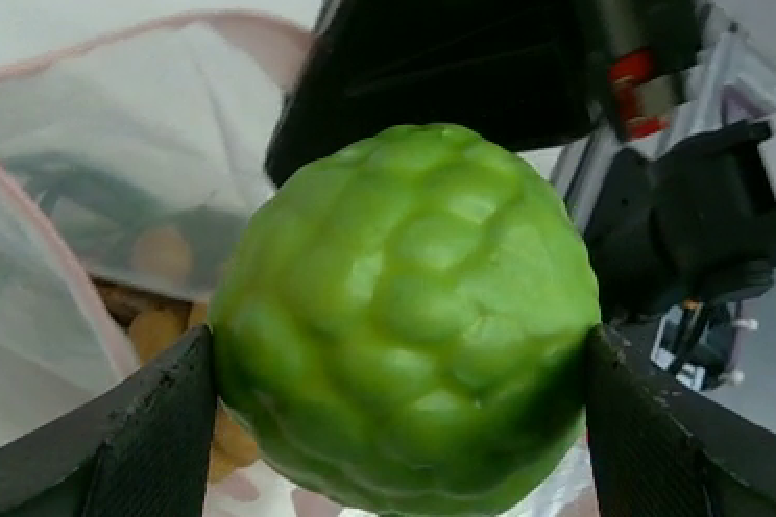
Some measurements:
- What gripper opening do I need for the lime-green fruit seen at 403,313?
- Approximately 6.4 cm
